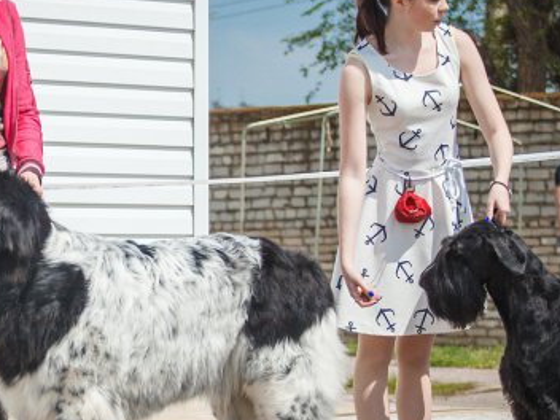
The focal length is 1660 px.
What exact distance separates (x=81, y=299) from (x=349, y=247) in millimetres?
1053

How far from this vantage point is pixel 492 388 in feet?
40.3

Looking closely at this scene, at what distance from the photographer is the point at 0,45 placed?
5524 millimetres

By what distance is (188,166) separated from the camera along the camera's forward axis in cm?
998

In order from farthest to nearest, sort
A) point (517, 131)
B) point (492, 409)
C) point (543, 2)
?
point (543, 2)
point (517, 131)
point (492, 409)

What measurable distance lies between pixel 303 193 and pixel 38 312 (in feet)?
50.0

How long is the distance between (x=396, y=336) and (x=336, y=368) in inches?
13.9

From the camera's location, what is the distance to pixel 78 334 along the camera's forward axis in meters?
5.26

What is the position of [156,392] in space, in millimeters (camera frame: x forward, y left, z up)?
(5424, 403, -596)

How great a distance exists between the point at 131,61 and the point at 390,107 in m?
4.11

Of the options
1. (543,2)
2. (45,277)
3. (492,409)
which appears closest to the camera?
(45,277)

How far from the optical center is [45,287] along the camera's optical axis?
522 cm

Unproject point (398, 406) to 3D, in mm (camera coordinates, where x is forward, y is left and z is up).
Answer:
(6026, -428, -710)

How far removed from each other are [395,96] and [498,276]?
72 cm

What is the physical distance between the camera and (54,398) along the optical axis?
17.2 feet

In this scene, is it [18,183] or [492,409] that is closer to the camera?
[18,183]

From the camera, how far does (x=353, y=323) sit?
19.3ft

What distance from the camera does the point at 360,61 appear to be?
589 cm

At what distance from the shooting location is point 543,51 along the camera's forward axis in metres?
28.6

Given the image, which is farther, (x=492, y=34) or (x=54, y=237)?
(x=492, y=34)

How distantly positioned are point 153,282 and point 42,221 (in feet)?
1.39

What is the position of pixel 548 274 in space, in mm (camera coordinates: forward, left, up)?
(5794, -926, -223)

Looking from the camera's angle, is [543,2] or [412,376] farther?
[543,2]
